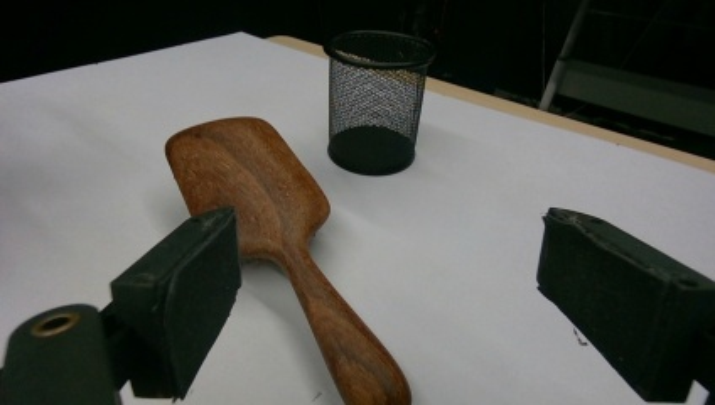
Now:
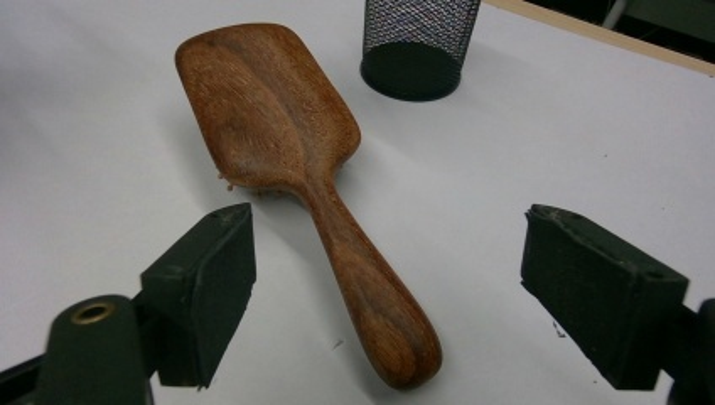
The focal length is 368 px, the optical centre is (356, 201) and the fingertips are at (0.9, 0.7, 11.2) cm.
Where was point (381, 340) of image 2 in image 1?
[356, 383]
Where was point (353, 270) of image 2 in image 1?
[327, 324]
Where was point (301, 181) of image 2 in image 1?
[278, 248]
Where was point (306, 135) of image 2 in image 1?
[282, 209]
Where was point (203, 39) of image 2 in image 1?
[190, 132]
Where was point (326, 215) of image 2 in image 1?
[301, 277]
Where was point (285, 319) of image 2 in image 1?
[267, 376]
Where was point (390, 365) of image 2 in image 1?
out of view
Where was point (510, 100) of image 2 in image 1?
[458, 170]
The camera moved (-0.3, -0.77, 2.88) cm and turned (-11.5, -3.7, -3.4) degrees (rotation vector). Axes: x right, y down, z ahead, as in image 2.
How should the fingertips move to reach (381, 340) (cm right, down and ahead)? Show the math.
In image 1: (356, 383)
Lens distortion: small
Corrected for the turn = (356, 383) rotated by (11.5, 3.7, 3.4) degrees = (371, 299)
Disparity in y = 299 − 340 = -41 px
Pixels from centre = 299 − 201 = 98 px
Depth = (focal length × move down − pixels from centre × move ahead) ÷ disparity = (368 × (-0.77) − 98 × 2.88) ÷ (-41) = (-283.36 − 282.24) ÷ (-41) = -565.6 ÷ (-41) = 13.8 cm
Right of the camera = (x − centre x) × depth ÷ focal length = (381 − 356) × 13.8 ÷ 368 = 0.9 cm
Down from the camera = (y − centre y) × depth ÷ focal length = (340 − 201) × 13.8 ÷ 368 = 5.2 cm
From the fingertips = (right, down, depth) − fingertips = (0.9, 5.2, 13.8) − (0.9, 0.7, 11.2) = (0.0, 4.5, 2.6) cm
Would the fingertips close on that exact spot? no
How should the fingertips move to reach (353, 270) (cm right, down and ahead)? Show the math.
In image 1: (327, 324)
Lens distortion: small
Corrected for the turn = (327, 324) rotated by (11.5, 3.7, 3.4) degrees = (347, 245)
Disparity in y = 245 − 270 = -25 px
Pixels from centre = 245 − 201 = 44 px
Depth = (focal length × move down − pixels from centre × move ahead) ÷ disparity = (368 × (-0.77) − 44 × 2.88) ÷ (-25) = (-283.36 − 126.72) ÷ (-25) = -410.08 ÷ (-25) = 16.4 cm
Right of the camera = (x − centre x) × depth ÷ focal length = (353 − 356) × 16.4 ÷ 368 = -0.1 cm
Down from the camera = (y − centre y) × depth ÷ focal length = (270 − 201) × 16.4 ÷ 368 = 3.1 cm
From the fingertips = (right, down, depth) − fingertips = (-0.1, 3.1, 16.4) − (0.9, 0.7, 11.2) = (-1.0, 2.4, 5.2) cm
Would the fingertips close on that exact spot? no
